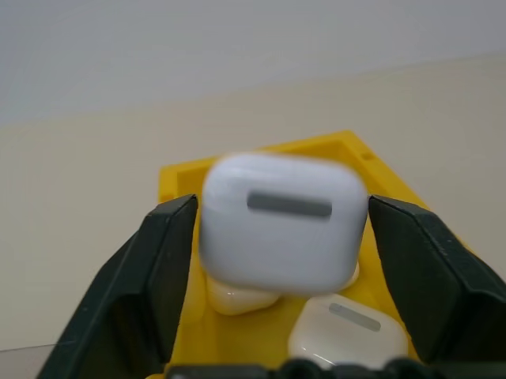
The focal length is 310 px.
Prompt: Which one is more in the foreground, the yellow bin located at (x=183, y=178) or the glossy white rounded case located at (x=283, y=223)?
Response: The glossy white rounded case is nearer.

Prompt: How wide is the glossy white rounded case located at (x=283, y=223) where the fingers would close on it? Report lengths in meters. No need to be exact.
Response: Best guess: 0.05 m.

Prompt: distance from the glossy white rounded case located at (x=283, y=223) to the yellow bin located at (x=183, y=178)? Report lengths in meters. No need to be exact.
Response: Looks like 0.10 m.

